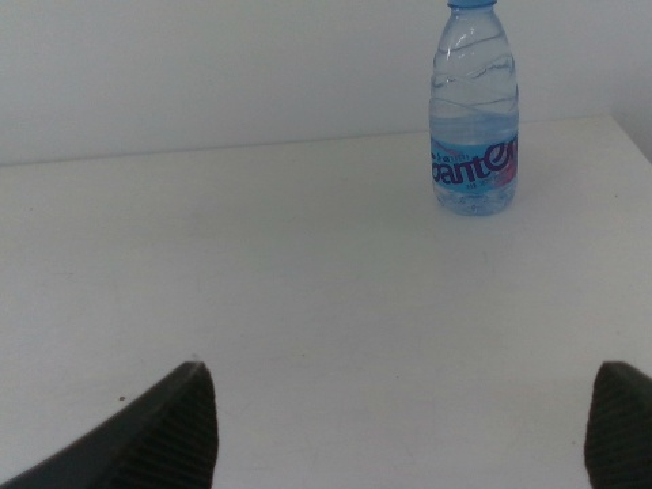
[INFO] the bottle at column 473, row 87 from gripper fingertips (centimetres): 33.9
